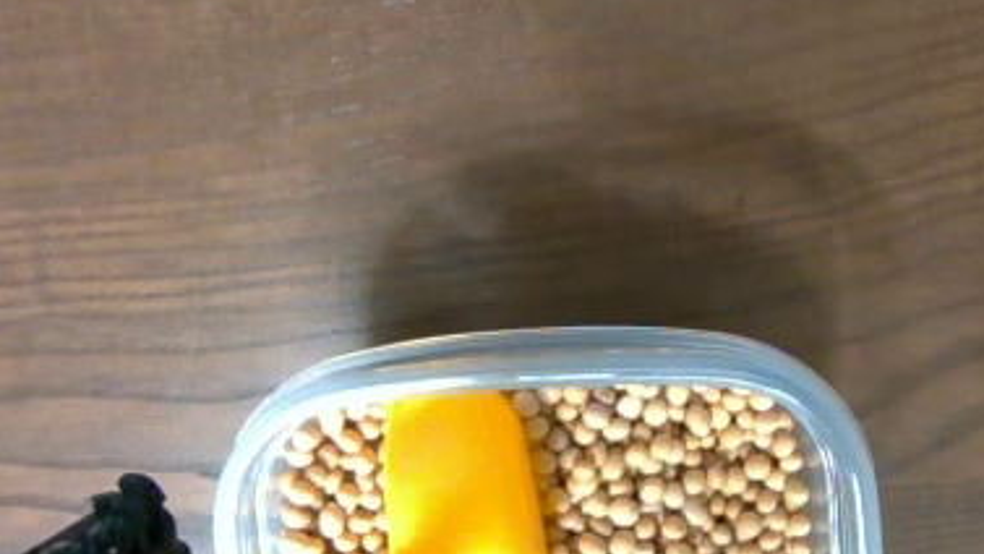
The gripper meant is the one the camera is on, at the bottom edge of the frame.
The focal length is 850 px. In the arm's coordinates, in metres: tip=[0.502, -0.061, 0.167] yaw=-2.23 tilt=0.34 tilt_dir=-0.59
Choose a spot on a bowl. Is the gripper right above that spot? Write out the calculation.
Bowl: at (492, 361)
Spot straight below the gripper: (587, 336)
Offset right in the picture ≈ -0.023 m
Offset up in the picture ≈ -0.006 m
Picture right, in the arm's axes = (cos(yaw), sin(yaw)) = (cos(-2.23), sin(-2.23)) = (-0.612, -0.790)
Picture up, in the arm's axes = (-sin(yaw), cos(yaw)) = (0.790, -0.612)
Move = offset right × picture right + offset up × picture up = -0.023 × (-0.612, -0.790) + (-0.006) × (0.790, -0.612) = (0.009, 0.022) m
Target = tip + move = (0.502, -0.061) + (0.009, 0.022) = (0.511, -0.039) m
Length of the move = √(0.009² + 0.022²) = 0.024 m
Lined up (within 0.02 m)? 0.024 ≥ 0.02, so no
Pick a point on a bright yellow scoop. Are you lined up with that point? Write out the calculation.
Bright yellow scoop: at (463, 510)
Spot straight below the gripper: (587, 336)
Offset right in the picture ≈ -0.028 m
Offset up in the picture ≈ -0.038 m
Picture right, in the arm's axes = (cos(yaw), sin(yaw)) = (cos(-2.23), sin(-2.23)) = (-0.612, -0.790)
Picture up, in the arm's axes = (-sin(yaw), cos(yaw)) = (0.790, -0.612)
Move = offset right × picture right + offset up × picture up = -0.028 × (-0.612, -0.790) + (-0.038) × (0.790, -0.612) = (-0.013, 0.045) m
Target = tip + move = (0.502, -0.061) + (-0.013, 0.045) = (0.489, -0.016) m
Length of the move = √((-0.013)² + 0.045²) = 0.047 m
Lined up (within 0.02 m)? 0.047 ≥ 0.02, so no
